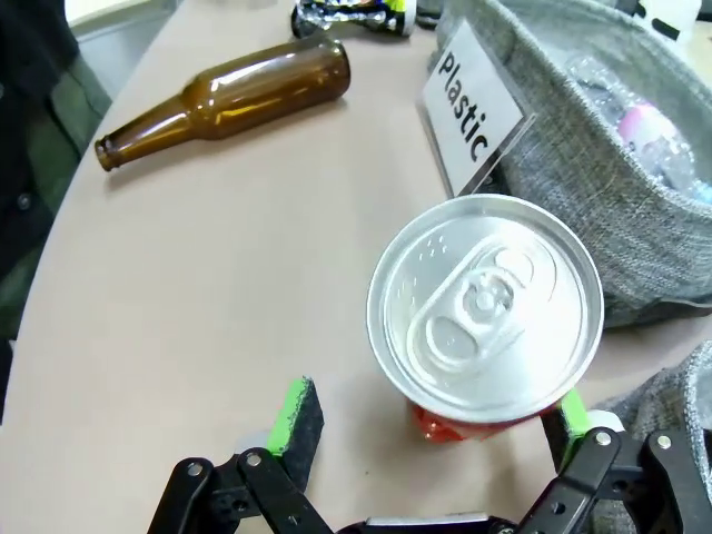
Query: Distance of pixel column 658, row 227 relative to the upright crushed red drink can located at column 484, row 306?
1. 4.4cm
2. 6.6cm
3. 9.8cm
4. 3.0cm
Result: 3
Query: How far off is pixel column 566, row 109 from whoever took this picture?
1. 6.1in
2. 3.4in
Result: 1
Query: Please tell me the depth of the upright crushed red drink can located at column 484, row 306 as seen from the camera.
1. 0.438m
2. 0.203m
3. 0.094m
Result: 3
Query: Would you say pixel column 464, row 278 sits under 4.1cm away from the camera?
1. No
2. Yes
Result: 1
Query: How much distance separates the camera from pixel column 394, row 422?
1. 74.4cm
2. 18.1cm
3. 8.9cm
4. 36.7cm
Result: 2
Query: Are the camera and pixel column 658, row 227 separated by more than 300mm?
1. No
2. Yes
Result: 1
